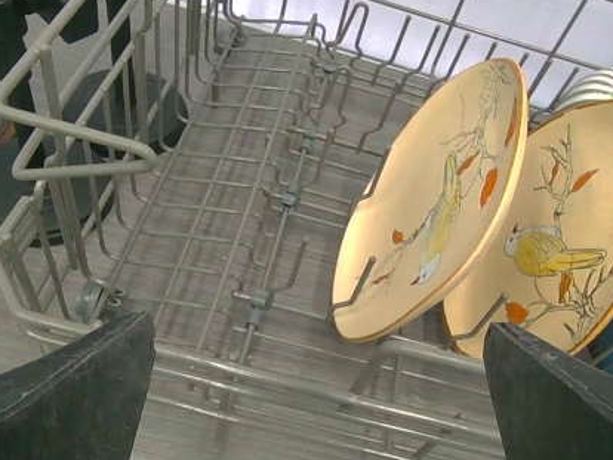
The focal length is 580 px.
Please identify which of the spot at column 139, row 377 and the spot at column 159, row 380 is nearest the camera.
The spot at column 139, row 377 sits closer.
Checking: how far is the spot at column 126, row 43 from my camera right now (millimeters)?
490 mm.
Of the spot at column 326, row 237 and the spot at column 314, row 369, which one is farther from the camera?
The spot at column 326, row 237, it's more distant.
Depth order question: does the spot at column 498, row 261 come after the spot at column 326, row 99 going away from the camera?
Nope
